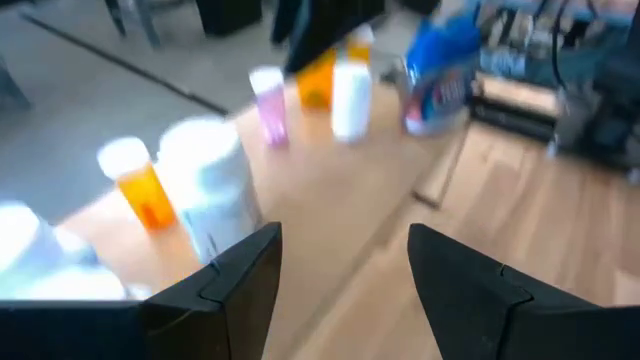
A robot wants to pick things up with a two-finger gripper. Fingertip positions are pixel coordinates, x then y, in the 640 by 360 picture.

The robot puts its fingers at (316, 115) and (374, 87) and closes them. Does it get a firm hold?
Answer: Yes

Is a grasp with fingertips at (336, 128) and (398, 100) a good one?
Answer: No

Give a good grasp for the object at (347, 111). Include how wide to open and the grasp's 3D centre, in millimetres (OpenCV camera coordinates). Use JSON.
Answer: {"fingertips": [[317, 92], [388, 110]], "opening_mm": 69, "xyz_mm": [26, -72, 287]}

